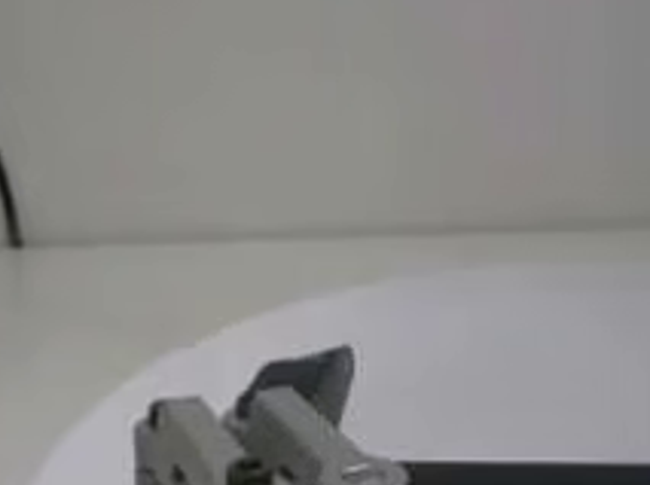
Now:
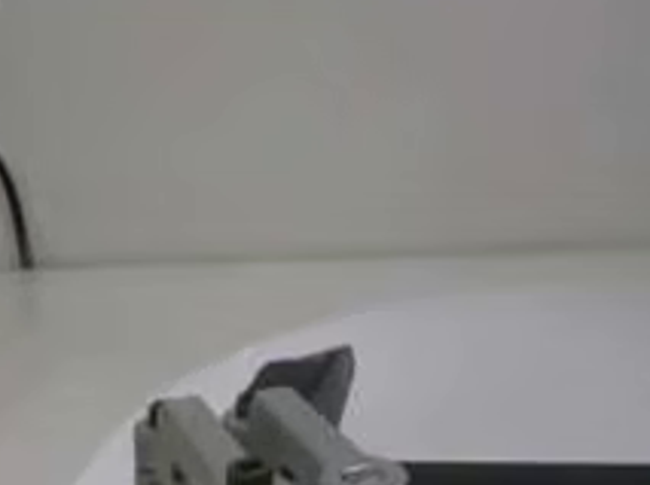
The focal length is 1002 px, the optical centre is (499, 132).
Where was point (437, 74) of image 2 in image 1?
[430, 50]
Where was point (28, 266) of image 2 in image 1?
[16, 244]
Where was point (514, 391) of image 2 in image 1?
[503, 371]
